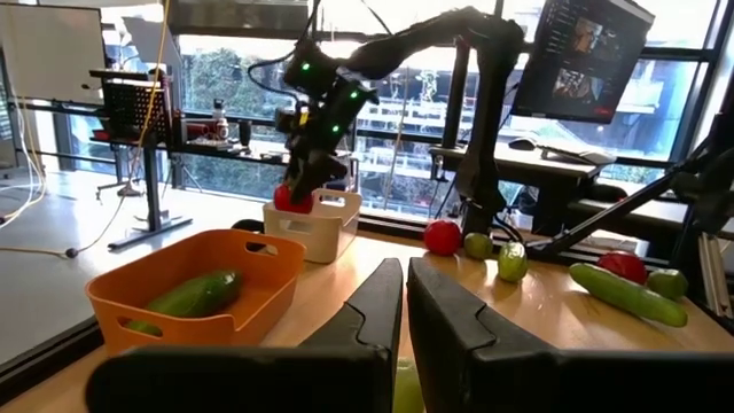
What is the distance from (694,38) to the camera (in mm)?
2543

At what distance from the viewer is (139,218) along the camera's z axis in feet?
10.917

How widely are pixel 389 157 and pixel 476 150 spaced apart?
2565 millimetres

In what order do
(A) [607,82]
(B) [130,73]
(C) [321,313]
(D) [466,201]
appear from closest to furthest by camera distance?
(C) [321,313] < (D) [466,201] < (A) [607,82] < (B) [130,73]

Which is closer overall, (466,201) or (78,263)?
(466,201)

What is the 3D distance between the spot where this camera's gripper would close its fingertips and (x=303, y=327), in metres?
0.357

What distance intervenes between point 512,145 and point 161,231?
2.939 meters

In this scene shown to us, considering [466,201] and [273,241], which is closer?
[273,241]

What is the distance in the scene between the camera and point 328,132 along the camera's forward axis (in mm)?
574

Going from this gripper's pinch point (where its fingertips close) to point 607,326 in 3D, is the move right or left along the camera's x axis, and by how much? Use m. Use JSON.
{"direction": "right", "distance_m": 0.308}

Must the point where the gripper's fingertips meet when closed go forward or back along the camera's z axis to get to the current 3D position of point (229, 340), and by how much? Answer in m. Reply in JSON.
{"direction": "forward", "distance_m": 0.214}

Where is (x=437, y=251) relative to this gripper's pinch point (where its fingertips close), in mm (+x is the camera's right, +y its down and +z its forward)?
(116, 57, 586)

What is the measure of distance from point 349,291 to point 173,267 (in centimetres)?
22.7

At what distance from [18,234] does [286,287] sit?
141.53 inches

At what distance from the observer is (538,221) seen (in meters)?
1.000

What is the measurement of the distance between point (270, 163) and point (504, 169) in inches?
65.01

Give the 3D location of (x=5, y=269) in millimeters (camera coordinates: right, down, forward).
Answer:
(-2307, 366, 2326)

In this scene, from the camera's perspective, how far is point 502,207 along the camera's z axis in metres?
0.713

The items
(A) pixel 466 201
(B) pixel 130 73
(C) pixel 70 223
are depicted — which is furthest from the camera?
(C) pixel 70 223

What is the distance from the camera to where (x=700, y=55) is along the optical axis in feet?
8.390

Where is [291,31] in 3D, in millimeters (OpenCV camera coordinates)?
(-633, -1451, 2987)

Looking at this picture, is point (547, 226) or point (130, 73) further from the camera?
point (130, 73)

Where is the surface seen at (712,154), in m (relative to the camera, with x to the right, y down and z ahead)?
(0.557, -0.092, 0.597)

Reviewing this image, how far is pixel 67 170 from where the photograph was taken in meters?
3.957

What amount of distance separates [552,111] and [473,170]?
0.560m

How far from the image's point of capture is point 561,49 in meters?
0.992

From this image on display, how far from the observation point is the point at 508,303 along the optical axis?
0.534m
